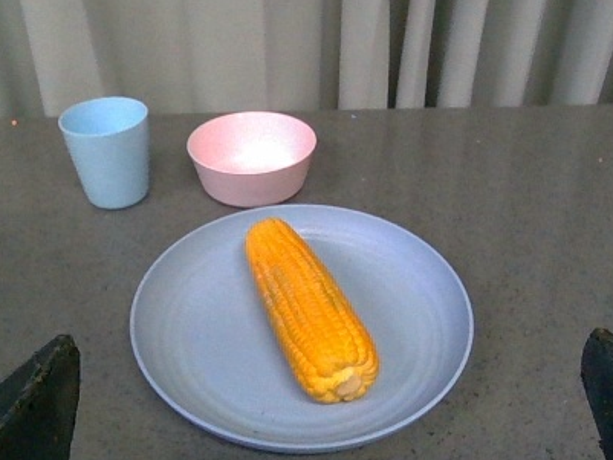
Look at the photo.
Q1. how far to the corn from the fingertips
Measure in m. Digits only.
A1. 0.277

